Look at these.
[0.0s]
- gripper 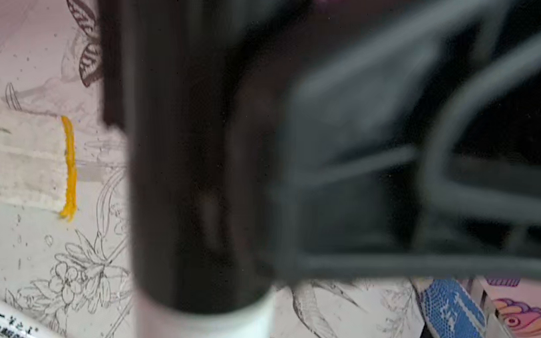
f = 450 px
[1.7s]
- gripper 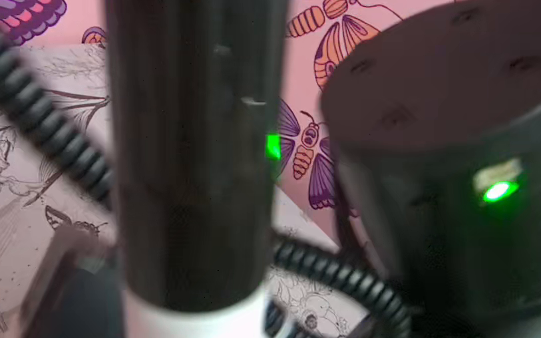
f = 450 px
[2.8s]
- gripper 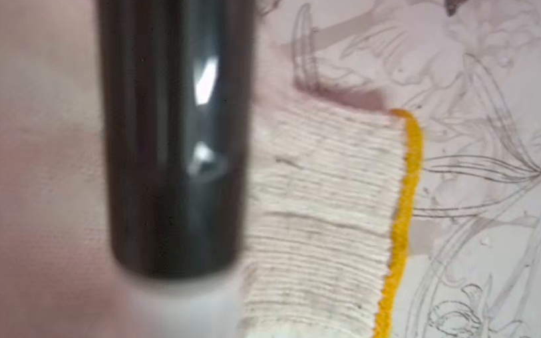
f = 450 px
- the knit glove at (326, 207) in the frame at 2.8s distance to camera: 5.1 inches.
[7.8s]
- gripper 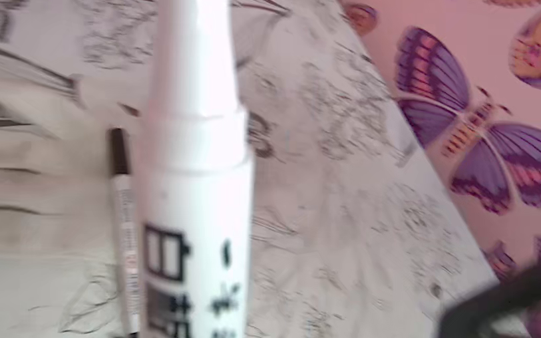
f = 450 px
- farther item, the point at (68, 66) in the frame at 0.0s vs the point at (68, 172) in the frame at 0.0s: The point at (68, 66) in the frame at 0.0s.
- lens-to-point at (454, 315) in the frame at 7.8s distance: 5.4 inches.
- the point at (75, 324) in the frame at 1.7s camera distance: 3.4 inches.
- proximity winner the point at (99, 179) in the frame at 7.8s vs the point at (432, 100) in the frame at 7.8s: The point at (99, 179) in the frame at 7.8s.
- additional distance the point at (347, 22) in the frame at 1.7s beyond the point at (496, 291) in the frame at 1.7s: 21.2 inches.
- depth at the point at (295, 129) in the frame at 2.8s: 4.8 inches.
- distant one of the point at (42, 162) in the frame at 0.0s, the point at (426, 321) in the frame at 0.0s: The point at (426, 321) in the frame at 0.0s.
